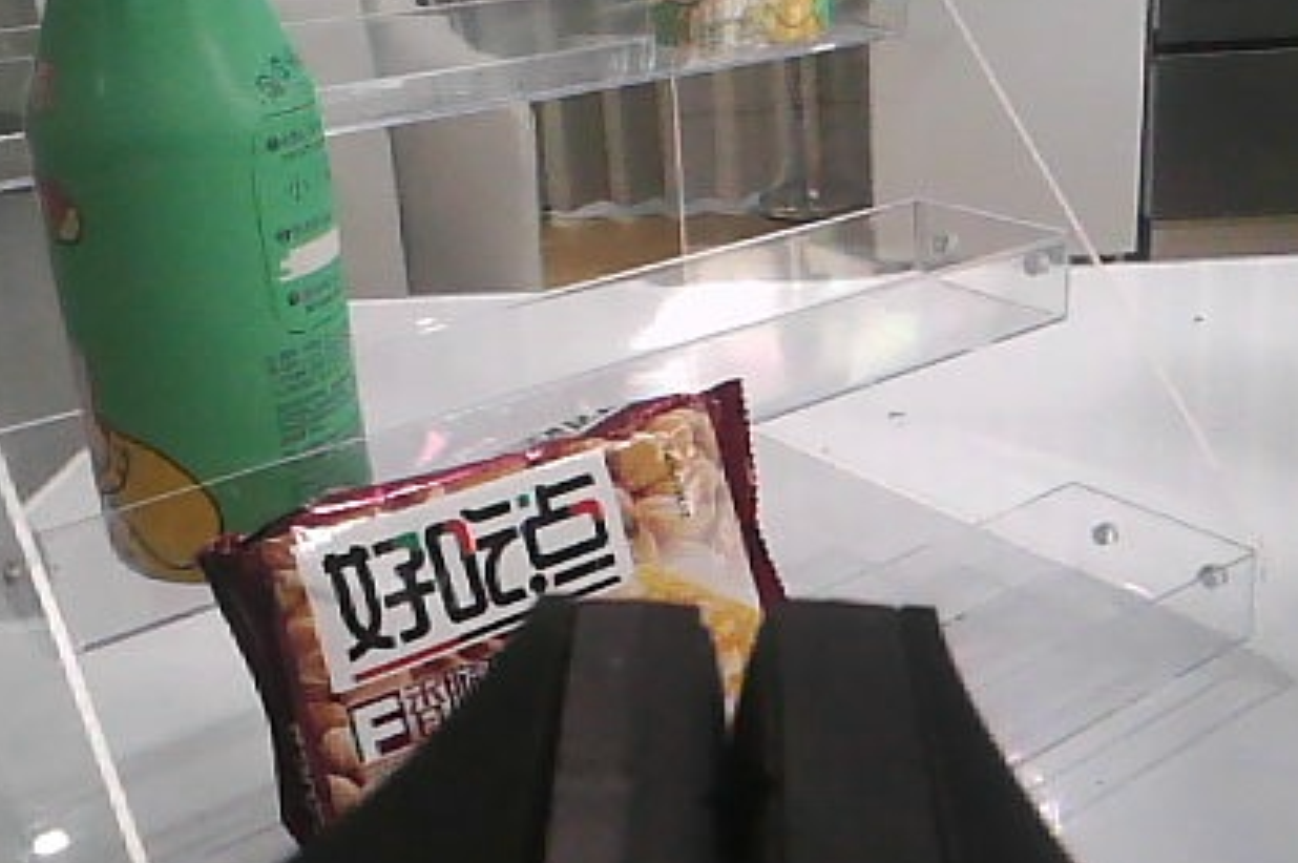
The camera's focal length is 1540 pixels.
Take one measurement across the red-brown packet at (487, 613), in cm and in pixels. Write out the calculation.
Real size ≈ 13.2 cm
Edge pixels: (259, 685), (758, 530)
Size in pixels = √((758 − 259)² + (685 − 530)²) = 523 px
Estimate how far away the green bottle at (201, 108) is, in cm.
33.5
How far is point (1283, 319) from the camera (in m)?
0.813
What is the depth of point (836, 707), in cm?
9.8
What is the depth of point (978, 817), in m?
0.087
